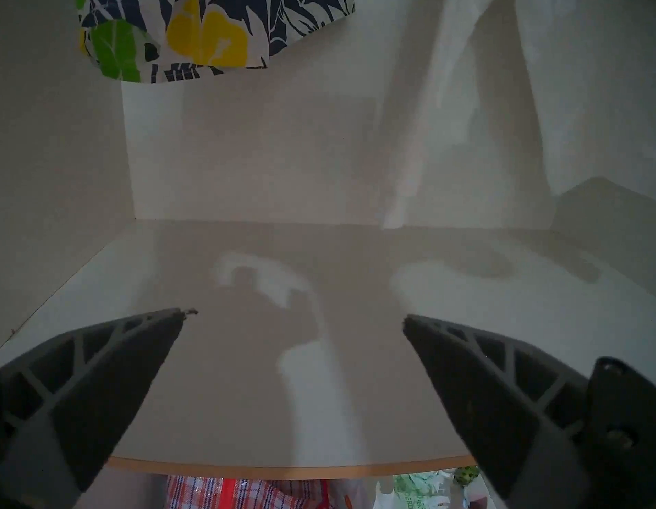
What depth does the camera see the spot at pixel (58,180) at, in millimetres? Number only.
392
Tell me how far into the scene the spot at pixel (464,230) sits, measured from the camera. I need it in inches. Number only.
29.7
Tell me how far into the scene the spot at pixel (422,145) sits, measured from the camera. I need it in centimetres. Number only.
67.4
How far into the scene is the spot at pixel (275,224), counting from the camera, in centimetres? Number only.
70.6
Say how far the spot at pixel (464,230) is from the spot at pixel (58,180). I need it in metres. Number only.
0.770
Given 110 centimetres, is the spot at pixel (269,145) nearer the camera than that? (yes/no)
Yes.
